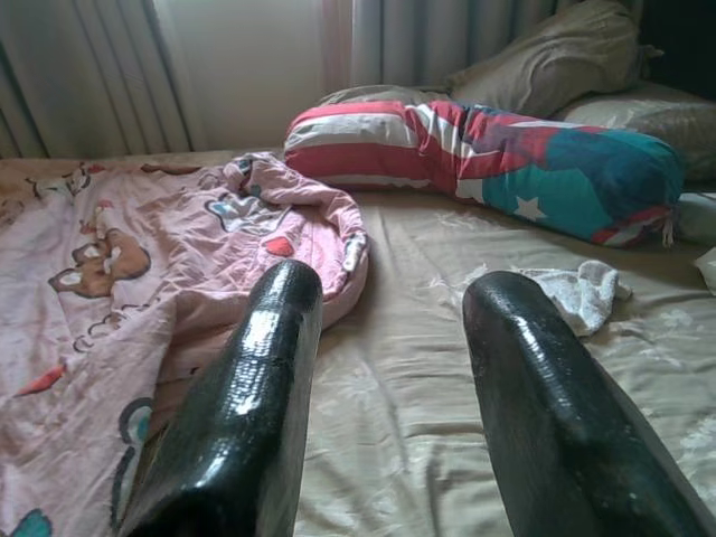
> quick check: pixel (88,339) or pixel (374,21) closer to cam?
pixel (88,339)
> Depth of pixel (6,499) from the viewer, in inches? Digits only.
16.4
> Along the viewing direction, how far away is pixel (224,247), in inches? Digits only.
33.0
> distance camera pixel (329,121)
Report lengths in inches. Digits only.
39.6
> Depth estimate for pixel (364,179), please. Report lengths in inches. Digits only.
40.0
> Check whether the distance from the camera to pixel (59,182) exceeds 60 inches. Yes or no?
no
